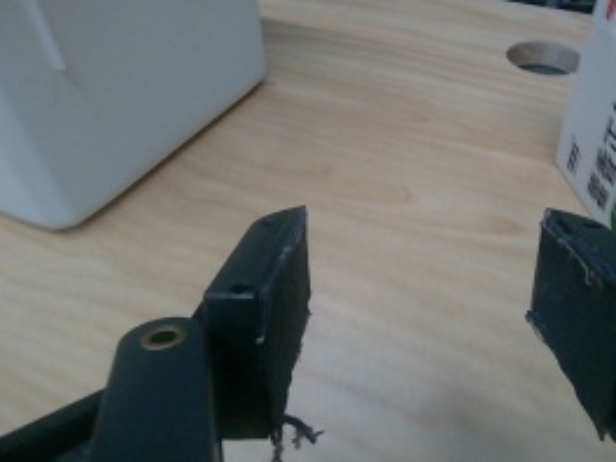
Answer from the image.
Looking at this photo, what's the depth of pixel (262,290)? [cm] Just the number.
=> 7.5
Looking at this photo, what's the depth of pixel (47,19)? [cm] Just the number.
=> 18.0
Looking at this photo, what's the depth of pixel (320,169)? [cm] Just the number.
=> 24.5
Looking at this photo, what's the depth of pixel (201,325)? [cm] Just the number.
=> 7.5
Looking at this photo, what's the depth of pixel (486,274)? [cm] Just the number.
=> 18.9
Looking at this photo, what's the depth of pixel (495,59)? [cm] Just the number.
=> 31.3
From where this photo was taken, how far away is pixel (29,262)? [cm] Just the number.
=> 21.8
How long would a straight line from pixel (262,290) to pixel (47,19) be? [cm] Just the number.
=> 15.4
